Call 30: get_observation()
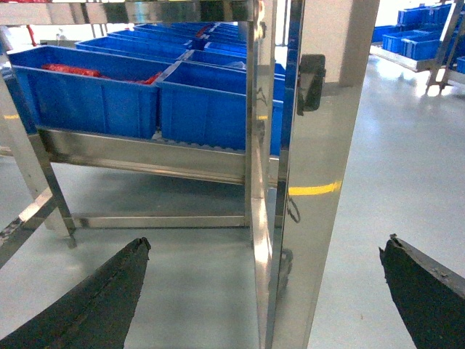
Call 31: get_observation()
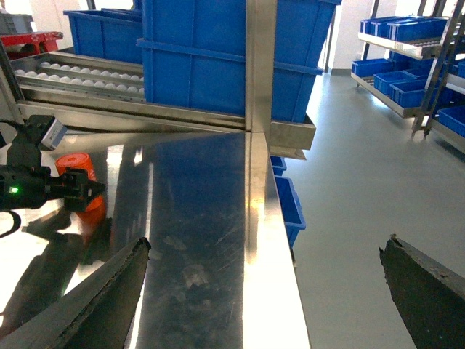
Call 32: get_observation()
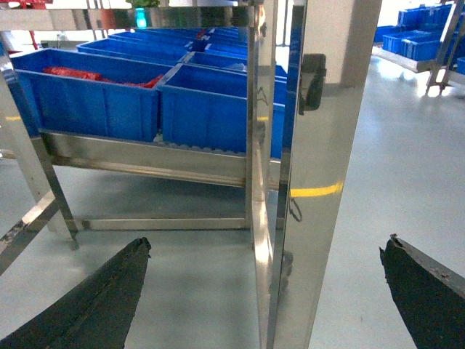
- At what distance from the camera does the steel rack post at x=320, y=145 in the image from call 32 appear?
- 7.1 inches
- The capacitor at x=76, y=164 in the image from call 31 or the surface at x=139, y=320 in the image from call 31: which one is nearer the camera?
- the surface at x=139, y=320 in the image from call 31
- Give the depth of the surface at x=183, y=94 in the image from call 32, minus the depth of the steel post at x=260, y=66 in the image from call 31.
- 5.8 inches
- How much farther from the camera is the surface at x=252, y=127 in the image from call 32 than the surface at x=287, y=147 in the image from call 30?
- 21.3 inches
